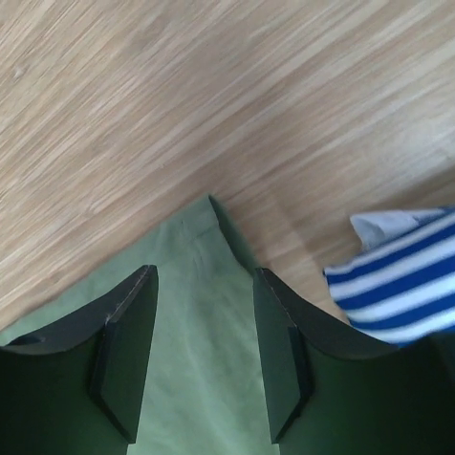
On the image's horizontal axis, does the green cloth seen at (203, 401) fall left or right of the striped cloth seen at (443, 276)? Left
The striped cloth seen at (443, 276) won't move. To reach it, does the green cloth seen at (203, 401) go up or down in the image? Up
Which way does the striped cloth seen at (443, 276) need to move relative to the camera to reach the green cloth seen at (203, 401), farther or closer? Farther
